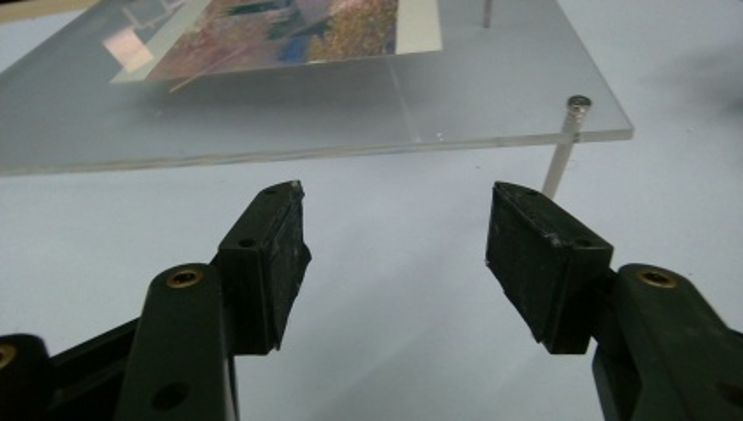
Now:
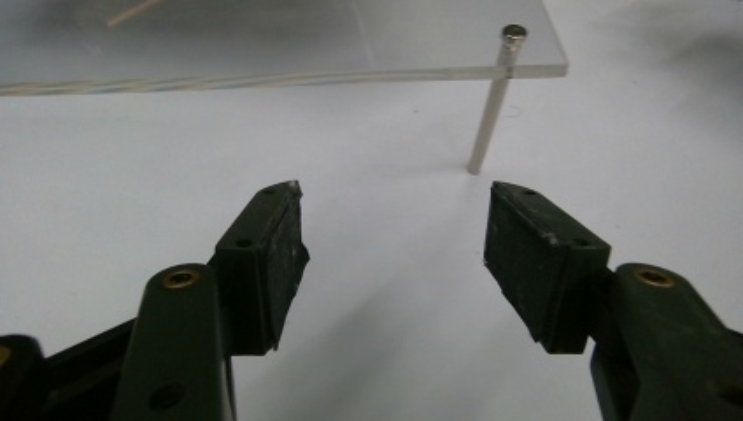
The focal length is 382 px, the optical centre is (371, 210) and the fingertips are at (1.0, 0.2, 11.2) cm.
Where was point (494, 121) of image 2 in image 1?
[560, 176]
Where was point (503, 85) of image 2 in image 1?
[568, 148]
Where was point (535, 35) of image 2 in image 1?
[598, 104]
